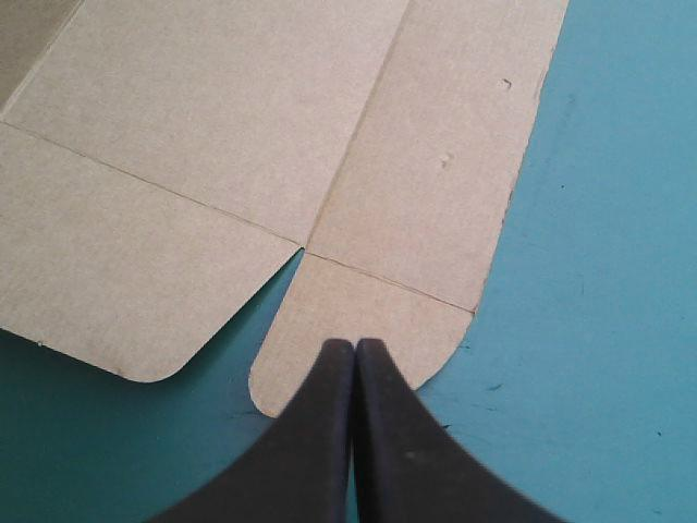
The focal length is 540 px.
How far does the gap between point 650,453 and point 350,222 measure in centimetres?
17.4

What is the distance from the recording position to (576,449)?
0.245m

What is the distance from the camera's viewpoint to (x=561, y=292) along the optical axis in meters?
0.275

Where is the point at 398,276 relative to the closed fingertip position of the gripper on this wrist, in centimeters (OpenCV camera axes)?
(2.3, -1.3, 14.0)

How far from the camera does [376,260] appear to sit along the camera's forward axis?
0.868 feet

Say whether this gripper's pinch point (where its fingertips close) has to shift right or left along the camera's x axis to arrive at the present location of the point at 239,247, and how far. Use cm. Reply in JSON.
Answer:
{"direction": "left", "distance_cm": 5.3}

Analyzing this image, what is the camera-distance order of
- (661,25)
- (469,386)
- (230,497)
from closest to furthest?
(230,497)
(469,386)
(661,25)

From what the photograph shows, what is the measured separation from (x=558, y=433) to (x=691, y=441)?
6.2 centimetres

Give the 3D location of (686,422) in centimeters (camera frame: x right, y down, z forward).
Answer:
(15.7, 8.6, 25.1)

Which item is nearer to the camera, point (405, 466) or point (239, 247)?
point (405, 466)

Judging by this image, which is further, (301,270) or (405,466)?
(301,270)

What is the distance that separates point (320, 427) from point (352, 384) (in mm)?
17

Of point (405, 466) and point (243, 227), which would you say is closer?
point (405, 466)

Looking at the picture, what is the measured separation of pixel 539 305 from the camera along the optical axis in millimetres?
271

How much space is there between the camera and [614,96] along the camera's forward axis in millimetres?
334

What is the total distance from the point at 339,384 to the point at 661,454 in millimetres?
219

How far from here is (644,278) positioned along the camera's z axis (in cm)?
28.6

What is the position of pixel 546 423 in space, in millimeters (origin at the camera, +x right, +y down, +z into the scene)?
(91, 85, 247)

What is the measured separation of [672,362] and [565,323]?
5.2 centimetres

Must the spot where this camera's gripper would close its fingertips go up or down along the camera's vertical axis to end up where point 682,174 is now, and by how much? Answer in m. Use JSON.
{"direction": "up", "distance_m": 0.068}

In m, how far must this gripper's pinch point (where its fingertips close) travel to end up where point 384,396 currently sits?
0.031

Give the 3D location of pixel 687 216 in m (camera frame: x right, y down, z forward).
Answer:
(0.190, -0.011, 0.303)

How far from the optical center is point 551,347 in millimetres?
263

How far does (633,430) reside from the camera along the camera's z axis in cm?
24.9

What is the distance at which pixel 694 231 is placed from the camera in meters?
0.297

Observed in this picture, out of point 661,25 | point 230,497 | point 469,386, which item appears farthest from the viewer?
point 661,25
